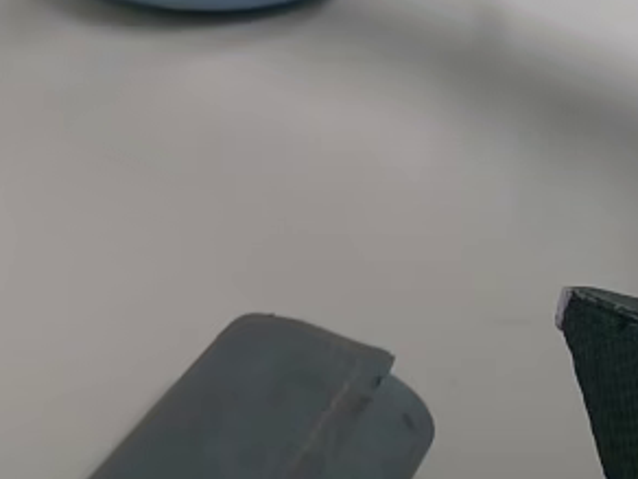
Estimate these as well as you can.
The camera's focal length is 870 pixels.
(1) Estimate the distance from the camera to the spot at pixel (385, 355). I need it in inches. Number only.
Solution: 8.4
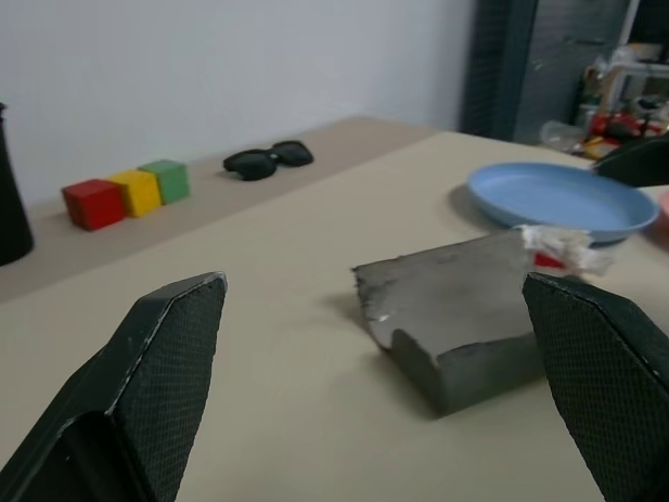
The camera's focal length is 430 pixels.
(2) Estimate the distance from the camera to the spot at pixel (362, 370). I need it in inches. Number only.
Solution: 10.5
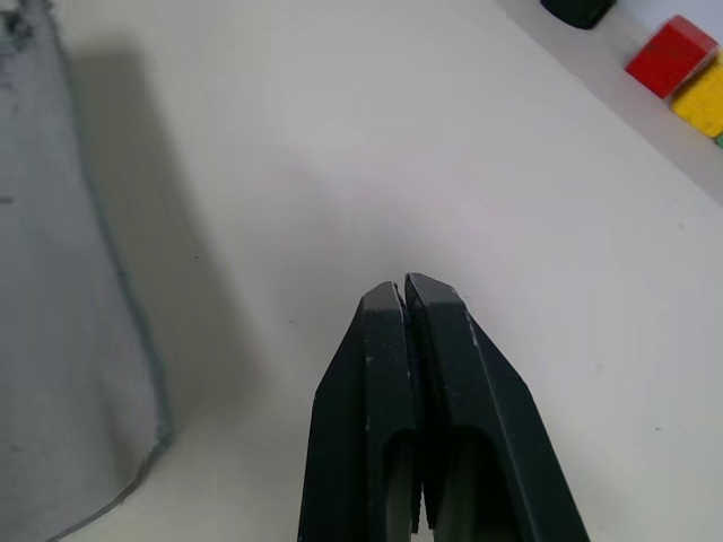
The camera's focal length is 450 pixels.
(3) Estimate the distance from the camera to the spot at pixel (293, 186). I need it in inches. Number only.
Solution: 6.7
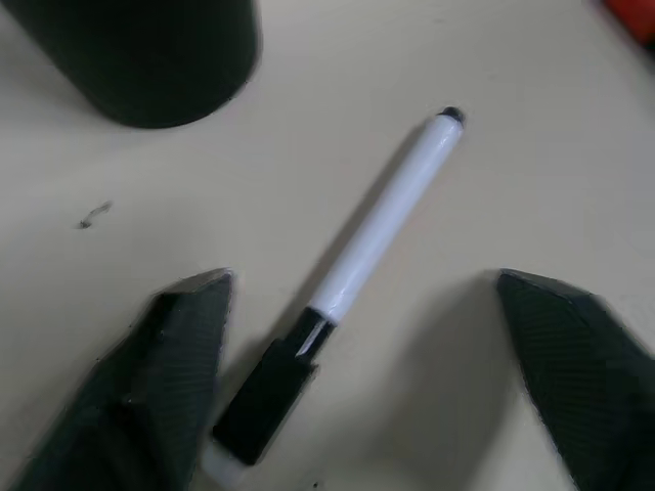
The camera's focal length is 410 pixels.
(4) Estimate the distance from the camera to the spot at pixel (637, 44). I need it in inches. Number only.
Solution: 4.9
